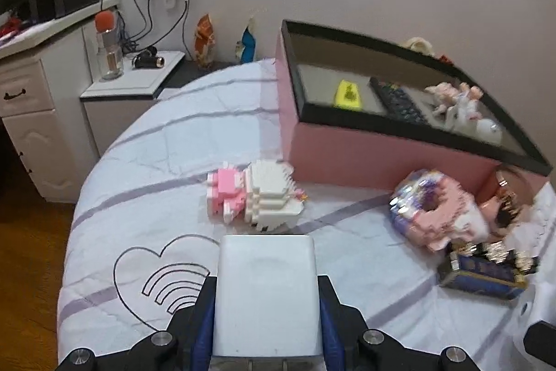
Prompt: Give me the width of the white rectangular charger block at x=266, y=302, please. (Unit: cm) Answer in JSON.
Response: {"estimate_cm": 3.8}

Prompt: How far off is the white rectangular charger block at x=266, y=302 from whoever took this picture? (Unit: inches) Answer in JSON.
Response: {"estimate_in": 4.0}

